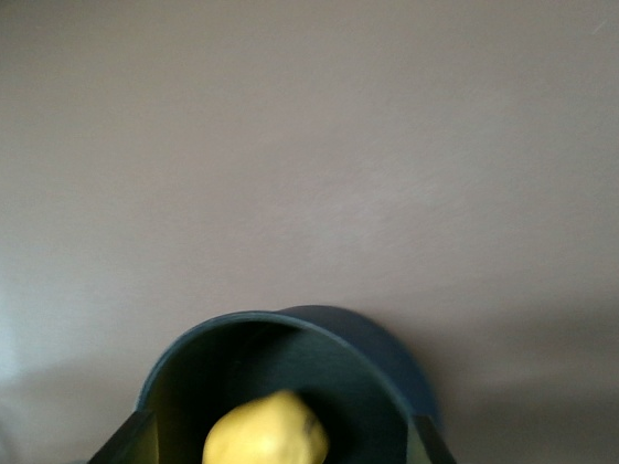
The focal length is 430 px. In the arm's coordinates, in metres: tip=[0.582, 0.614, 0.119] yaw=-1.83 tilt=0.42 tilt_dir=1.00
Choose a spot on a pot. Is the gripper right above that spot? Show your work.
Pot: pixel (289, 322)
Going straight down, the gripper lands at: (365, 362)
Offset right in the picture ≈ -0.017 m
Offset up in the picture ≈ 0.034 m
Picture right, in the arm's axes = (cos(yaw), sin(yaw)) = (cos(-1.83), sin(-1.83)) = (-0.256, -0.967)
Picture up, in the arm's axes = (-sin(yaw), cos(yaw)) = (0.967, -0.256)
Move = offset right × picture right + offset up × picture up = -0.017 × (-0.256, -0.967) + 0.034 × (0.967, -0.256) = (0.037, 0.008) m
New position = tip + move = (0.582, 0.614) + (0.037, 0.008) = (0.619, 0.622) m
Distance to move = √(0.037² + 0.008²) = 0.038 m
Lined up (within 0.02 m)? 0.038 ≥ 0.02, so no
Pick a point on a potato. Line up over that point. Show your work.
Potato: pixel (265, 449)
Going straight down, the gripper lands at: (365, 362)
Offset right in the picture ≈ -0.045 m
Offset up in the picture ≈ -0.042 m
Picture right, in the arm's axes = (cos(yaw), sin(yaw)) = (cos(-1.83), sin(-1.83)) = (-0.256, -0.967)
Picture up, in the arm's axes = (-sin(yaw), cos(yaw)) = (0.967, -0.256)
Move = offset right × picture right + offset up × picture up = -0.045 × (-0.256, -0.967) + (-0.042) × (0.967, -0.256) = (-0.029, 0.054) m
New position = tip + move = (0.582, 0.614) + (-0.029, 0.054) = (0.553, 0.668) m
Distance to move = √((-0.029)² + 0.054²) = 0.061 m
Lined up to begin with (within 0.02 m)? 0.061 ≥ 0.02, so no
